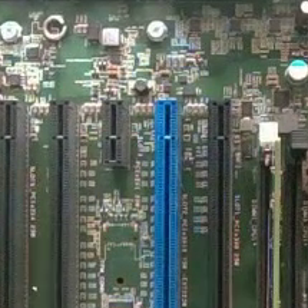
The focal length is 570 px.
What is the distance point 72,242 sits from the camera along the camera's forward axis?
0.748 feet

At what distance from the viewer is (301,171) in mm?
216

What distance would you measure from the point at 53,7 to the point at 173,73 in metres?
0.056

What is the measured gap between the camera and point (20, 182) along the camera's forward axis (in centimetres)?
23.1

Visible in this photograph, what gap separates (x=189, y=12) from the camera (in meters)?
0.235

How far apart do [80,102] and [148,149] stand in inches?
1.31

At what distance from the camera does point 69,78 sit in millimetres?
240

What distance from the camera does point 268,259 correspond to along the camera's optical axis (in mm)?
215

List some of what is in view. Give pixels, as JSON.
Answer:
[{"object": "ram", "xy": [277, 300]}]

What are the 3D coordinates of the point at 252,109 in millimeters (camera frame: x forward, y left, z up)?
(226, -40, 18)

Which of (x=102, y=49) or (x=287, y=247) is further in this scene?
(x=102, y=49)

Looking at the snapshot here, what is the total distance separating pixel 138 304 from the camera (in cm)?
22.4

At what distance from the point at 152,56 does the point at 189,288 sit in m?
0.094

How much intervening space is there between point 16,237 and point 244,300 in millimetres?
92

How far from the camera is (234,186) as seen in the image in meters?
0.223

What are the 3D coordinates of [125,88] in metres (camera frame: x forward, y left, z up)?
(0.236, 0.011, 0.026)
